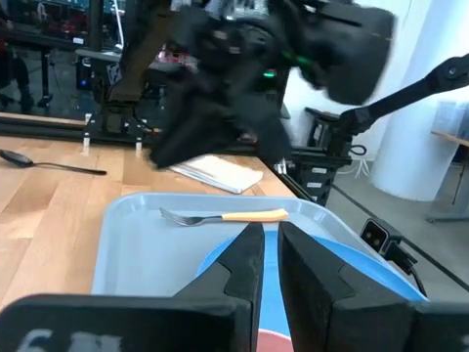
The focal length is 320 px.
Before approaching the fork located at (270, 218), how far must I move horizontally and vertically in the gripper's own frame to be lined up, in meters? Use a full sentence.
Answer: The sideways and vertical offset from the gripper's axis to the fork located at (270, 218) is 0.040m to the right and 0.188m down.
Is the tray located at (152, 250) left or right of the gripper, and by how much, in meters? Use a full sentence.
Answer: Seen from the wrist camera, the tray located at (152, 250) is offset from the fingertips by 0.122m to the left.
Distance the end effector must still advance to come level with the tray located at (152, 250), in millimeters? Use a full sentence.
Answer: Moving straight along its axis, the tool tip reaches the level of the tray located at (152, 250) after 252mm.
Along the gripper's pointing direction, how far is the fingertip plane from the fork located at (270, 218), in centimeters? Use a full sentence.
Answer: Along the gripper's pointing direction, the fork located at (270, 218) lies ahead of the fingertips by 38.1cm.
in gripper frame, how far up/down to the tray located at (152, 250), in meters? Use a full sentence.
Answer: The up/down offset of the tray located at (152, 250) from the tool axis, in the gripper's frame, is 0.169m down.
